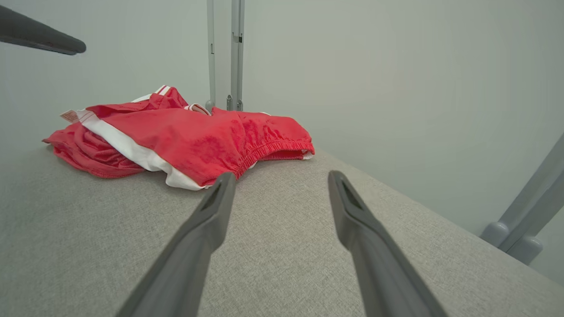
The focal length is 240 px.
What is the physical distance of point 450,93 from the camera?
0.502m

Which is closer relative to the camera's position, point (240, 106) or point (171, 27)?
point (171, 27)

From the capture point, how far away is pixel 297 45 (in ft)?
2.383

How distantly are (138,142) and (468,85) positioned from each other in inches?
23.46

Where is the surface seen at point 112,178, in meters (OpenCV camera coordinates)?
(-0.211, 0.025, 0.282)

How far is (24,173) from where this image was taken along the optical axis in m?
0.274

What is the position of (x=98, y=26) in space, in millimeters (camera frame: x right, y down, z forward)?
(-444, -322, 538)

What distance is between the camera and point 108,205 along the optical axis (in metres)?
0.243

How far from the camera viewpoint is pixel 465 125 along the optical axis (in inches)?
19.55

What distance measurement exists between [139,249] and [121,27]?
24.78 inches

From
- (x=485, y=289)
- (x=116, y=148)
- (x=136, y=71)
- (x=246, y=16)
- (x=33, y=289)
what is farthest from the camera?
(x=246, y=16)

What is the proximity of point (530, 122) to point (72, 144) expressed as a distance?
0.748 meters

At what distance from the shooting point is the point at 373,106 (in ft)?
2.024

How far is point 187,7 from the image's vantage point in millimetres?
692

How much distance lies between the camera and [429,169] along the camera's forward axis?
0.561 m

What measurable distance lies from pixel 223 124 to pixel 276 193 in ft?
0.356

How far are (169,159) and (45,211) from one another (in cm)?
13.8

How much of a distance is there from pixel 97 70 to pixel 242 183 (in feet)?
1.856

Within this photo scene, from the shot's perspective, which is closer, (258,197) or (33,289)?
(33,289)

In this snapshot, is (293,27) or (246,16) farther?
(246,16)

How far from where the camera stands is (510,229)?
0.478 m

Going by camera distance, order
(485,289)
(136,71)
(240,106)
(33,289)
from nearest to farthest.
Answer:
(33,289), (485,289), (136,71), (240,106)

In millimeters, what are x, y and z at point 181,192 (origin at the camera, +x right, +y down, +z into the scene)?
(-118, 41, 272)
